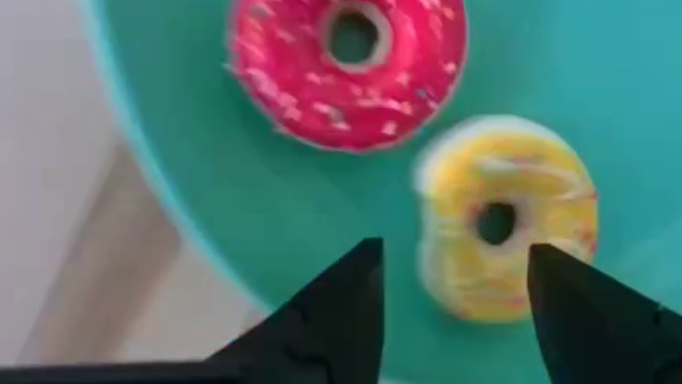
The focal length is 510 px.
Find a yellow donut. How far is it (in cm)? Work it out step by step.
Location: (451, 202)
Edges: (506, 116), (506, 323)
Size in the image = 323 - 116 = 207 px
True size ≈ 5.4 cm
Distance from the camera = focal length · true size / size in the image = 510 · 5.4 / 207 = 13.3 cm
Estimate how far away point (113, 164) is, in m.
0.13
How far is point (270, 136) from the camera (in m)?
0.12
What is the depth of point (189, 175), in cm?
11.4
